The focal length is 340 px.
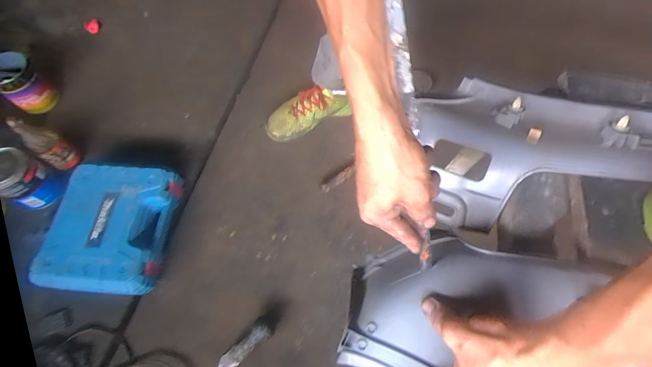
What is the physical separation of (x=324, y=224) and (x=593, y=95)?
1.778ft

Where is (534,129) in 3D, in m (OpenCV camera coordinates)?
(0.249, -0.064, 0.401)

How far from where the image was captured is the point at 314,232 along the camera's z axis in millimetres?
786

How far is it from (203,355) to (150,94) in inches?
33.23

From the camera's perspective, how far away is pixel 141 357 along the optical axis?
0.671 meters

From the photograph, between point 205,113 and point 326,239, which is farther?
point 205,113

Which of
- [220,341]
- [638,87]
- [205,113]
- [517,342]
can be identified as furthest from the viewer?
[205,113]

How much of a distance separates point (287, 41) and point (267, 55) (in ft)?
0.282

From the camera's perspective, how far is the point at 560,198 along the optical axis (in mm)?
405

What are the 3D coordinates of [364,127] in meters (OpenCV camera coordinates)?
(0.031, -0.044, 0.269)

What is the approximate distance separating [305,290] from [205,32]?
895 mm

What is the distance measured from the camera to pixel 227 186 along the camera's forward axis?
823 millimetres

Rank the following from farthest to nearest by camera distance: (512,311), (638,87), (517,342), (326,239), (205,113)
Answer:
(205,113) > (326,239) > (638,87) > (512,311) > (517,342)

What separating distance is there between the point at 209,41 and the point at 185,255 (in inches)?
28.53

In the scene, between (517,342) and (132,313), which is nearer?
(517,342)

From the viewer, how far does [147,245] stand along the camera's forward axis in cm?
70.8

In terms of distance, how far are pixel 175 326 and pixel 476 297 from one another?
611 millimetres

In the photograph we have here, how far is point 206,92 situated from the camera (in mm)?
994

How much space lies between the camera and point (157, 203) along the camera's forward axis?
2.445 feet

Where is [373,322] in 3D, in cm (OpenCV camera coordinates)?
(5.0, 14.7, 35.7)

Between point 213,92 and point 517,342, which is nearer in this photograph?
point 517,342

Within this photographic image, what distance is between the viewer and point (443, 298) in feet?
1.143

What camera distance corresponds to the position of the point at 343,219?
0.794 m
